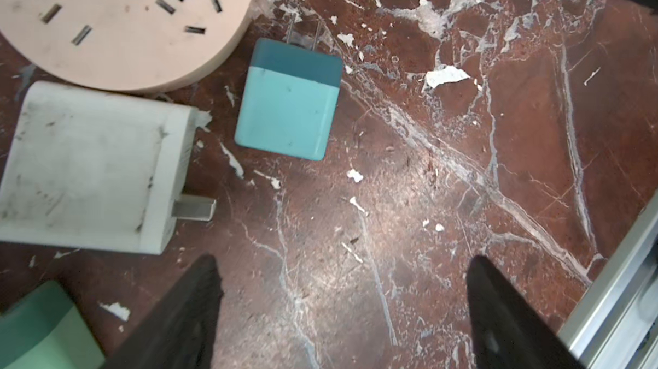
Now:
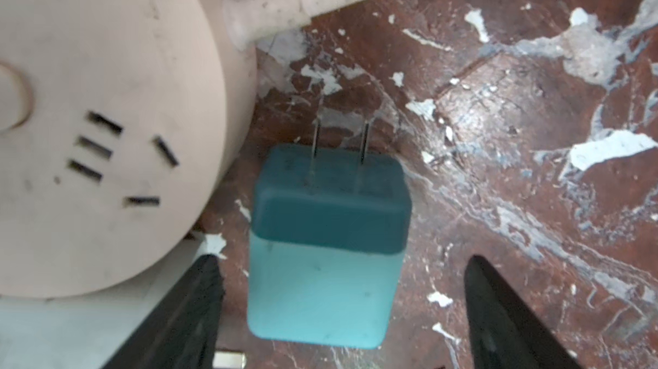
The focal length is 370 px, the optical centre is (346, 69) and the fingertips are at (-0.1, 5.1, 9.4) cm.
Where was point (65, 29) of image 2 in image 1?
out of view
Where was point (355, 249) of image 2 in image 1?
[312, 79]
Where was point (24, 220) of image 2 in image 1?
[116, 30]
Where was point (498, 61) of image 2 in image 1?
[386, 18]
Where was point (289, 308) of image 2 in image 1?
[267, 120]
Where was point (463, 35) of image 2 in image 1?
[368, 1]
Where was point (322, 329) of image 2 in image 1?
[286, 138]
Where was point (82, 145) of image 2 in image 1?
out of view
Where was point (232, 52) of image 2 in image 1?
out of view
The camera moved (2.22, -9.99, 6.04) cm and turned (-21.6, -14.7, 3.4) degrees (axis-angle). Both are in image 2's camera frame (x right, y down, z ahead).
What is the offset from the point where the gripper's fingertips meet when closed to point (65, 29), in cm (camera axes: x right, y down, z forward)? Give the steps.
Same point in image 1: out of view, so can't triangulate
Depth ≈ 7.8 cm
Right of the camera = (x - centre x) * depth / focal length = (65 - 346) * 7.8 / 370 = -5.9 cm
Down from the camera = (y - centre y) * depth / focal length = (29 - 69) * 7.8 / 370 = -0.8 cm
From the fingertips = (right, down, depth) - fingertips = (-5.9, -0.8, 7.8) - (-0.1, 5.1, 9.4) = (-5.8, -5.9, -1.6) cm
Between the fingers? no
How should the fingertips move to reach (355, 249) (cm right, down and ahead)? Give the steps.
Same point in image 1: (312, 79)
Lens distortion: small
With the camera's turn undone = (312, 79) rotated by (21.6, 14.7, -3.4) degrees = (406, -68)
Shift in y = -68 - 249 = -317 px
Pixels from centre = -68 - 69 = -137 px
Depth = (focal length * move down - pixels from centre * move ahead) / shift = (370 * (-9.99) - (-137) * 6.04) / (-317) = (-3696.3 - (-827.48)) / (-317) = -2868.82 / (-317) = 9.0 cm
Right of the camera ≈ 0.2 cm
Down from the camera ≈ 4.1 cm
From the fingertips = (right, down, depth) - fingertips = (0.2, 4.1, 9.0) - (-0.1, 5.1, 9.4) = (0.3, -1.0, -0.4) cm
Between the fingers? maybe
